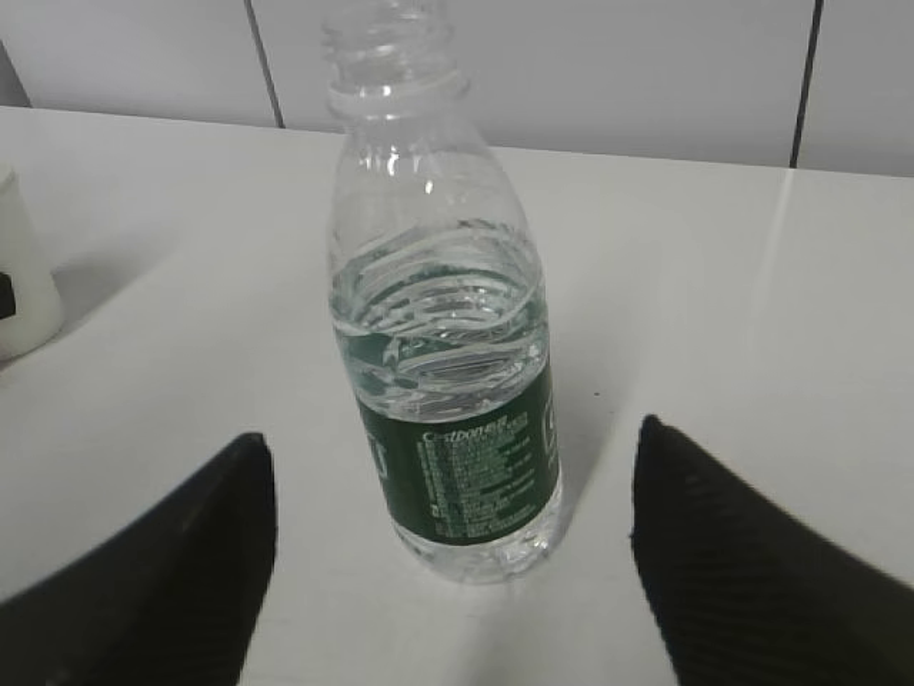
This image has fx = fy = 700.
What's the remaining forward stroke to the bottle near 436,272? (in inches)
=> about 2.8 in
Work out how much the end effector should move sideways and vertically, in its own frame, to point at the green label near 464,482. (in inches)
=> 0.2 in right / 2.1 in down
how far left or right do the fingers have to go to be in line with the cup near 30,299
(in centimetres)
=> 21.9 cm left
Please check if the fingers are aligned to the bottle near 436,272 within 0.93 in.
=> yes
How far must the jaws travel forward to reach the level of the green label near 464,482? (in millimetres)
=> about 63 mm
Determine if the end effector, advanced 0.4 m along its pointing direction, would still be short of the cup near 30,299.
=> no
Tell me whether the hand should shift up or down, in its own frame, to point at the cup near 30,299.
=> down
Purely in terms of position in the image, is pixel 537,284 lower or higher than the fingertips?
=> higher
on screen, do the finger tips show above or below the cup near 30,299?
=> below
